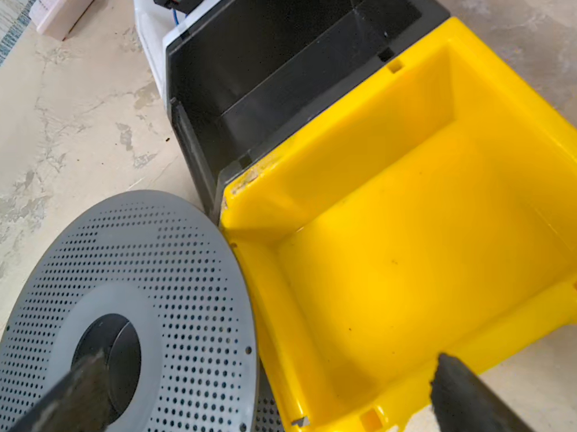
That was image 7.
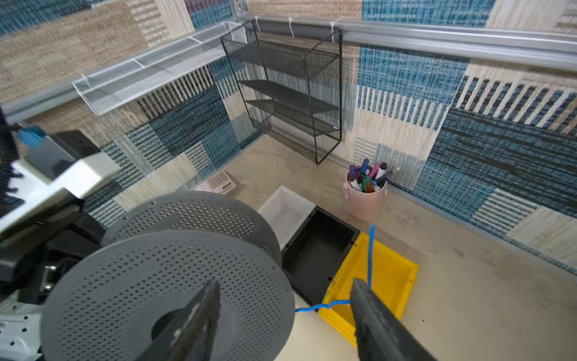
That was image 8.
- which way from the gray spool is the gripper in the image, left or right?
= right
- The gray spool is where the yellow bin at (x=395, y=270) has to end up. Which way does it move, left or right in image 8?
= left
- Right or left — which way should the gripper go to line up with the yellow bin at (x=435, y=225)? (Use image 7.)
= right
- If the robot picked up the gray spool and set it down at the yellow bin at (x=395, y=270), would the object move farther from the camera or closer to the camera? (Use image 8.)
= farther
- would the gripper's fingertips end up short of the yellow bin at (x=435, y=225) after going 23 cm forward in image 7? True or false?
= False
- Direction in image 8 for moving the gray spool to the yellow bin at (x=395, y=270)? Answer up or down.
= down
